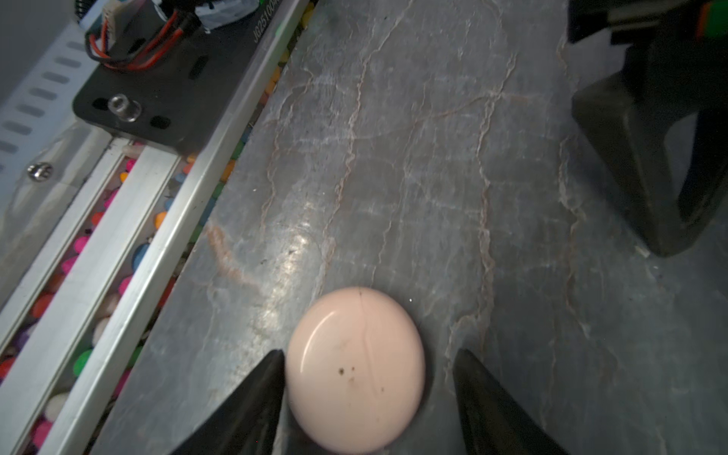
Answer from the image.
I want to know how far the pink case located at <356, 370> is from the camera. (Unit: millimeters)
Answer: Approximately 84 millimeters.
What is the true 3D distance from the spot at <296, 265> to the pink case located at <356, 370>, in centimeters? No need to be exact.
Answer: I'd say 5 centimeters.
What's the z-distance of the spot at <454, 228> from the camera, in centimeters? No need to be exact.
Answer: 12 centimeters, roughly.
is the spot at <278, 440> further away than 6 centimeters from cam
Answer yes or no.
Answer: Yes.
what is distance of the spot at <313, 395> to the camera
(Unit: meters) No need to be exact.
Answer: It's 0.08 meters away.
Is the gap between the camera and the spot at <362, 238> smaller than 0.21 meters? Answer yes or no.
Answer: Yes.
